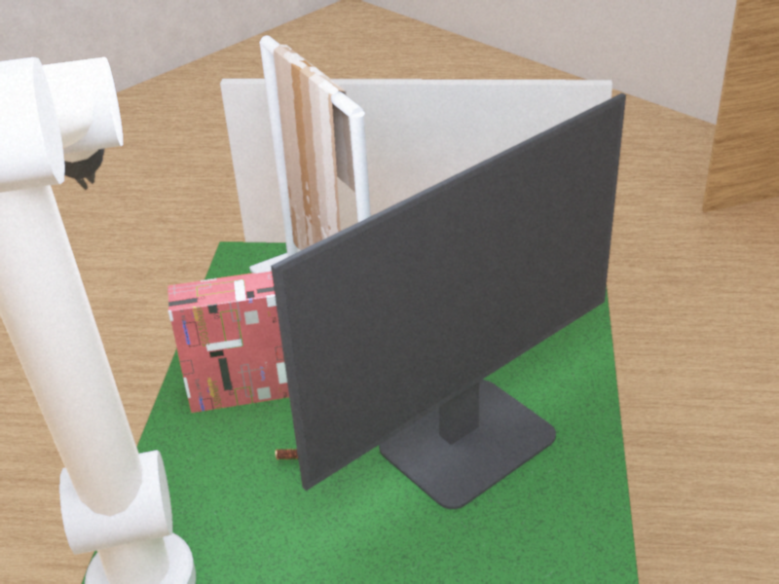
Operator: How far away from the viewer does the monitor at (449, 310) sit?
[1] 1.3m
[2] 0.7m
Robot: [1]
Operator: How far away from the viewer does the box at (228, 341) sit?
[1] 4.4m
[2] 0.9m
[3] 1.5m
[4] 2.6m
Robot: [3]
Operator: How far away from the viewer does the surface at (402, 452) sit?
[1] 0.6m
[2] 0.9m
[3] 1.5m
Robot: [3]
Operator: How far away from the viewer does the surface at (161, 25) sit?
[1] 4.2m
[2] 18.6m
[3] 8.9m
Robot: [1]
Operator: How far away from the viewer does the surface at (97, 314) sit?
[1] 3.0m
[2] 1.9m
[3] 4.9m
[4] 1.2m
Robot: [1]
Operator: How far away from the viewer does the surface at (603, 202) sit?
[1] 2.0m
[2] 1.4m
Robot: [2]
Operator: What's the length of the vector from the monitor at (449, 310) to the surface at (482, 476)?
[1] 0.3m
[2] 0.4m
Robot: [1]
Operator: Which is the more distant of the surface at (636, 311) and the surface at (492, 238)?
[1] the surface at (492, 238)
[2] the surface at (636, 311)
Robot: [2]
